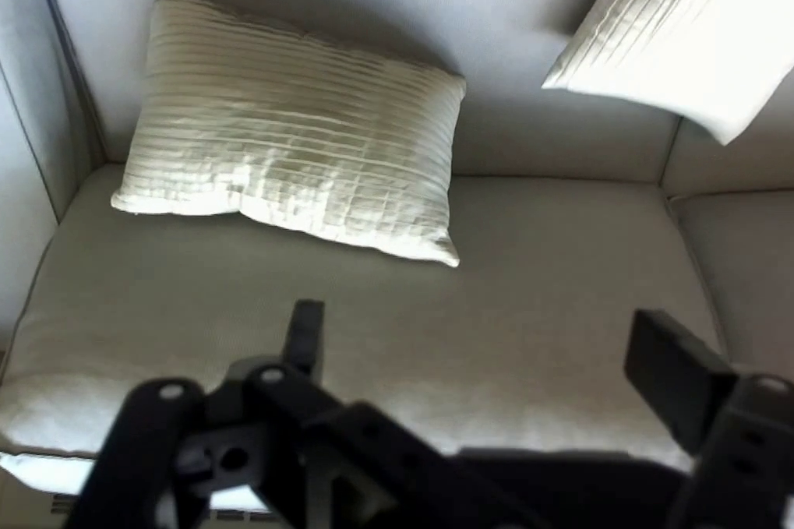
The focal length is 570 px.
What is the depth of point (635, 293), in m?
0.72
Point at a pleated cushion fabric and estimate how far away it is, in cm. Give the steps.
Location: (296, 126)
Edge pixels: (143, 101), (450, 152)
Size in the image = sqrt((450 - 143)^2 + (152 - 101)^2) = 311 px
True size: about 37.8 cm
Depth = focal length * true size / size in the image = 570 * 37.8 / 311 = 69.3 cm
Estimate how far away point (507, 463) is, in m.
0.10
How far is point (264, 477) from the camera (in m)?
0.12
